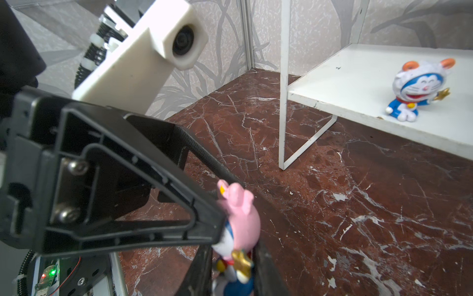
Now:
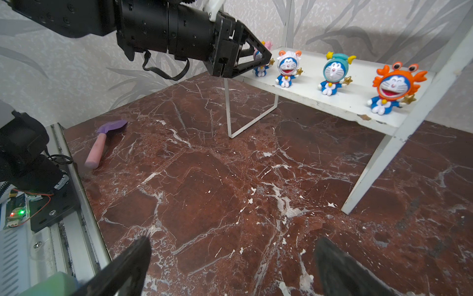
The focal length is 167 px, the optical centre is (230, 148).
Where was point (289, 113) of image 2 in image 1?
[356, 128]
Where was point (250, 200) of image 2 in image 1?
[332, 282]
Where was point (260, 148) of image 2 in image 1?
[327, 186]
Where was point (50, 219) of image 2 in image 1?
[79, 289]
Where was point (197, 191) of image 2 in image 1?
hidden
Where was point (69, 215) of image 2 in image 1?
[99, 282]
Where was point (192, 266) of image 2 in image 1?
out of view
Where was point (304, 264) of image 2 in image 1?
out of view
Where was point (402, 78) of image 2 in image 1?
out of view
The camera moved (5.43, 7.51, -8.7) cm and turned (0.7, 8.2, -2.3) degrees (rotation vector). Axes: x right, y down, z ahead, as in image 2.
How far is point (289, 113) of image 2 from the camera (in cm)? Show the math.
Match in image 1: (356, 128)
Lens distortion: small
Corrected for the turn = (356, 128) rotated by (-0.7, -8.2, 2.3) degrees = (322, 136)
Shift in x = 322 - 289 = 33 px
Pixels from centre = 322 - 230 = 92 px
Depth = (focal length × move right - pixels from centre × move ahead) / shift = (167 × 5.43 - 92 × (-8.7)) / 33 = (906.81 - (-800.4)) / 33 = 1707.21 / 33 = 51.7 cm
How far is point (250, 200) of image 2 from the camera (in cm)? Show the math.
Match in image 1: (332, 282)
Lens distortion: small, but non-square pixels can throw off triangulation
Depth ≈ 31.3 cm
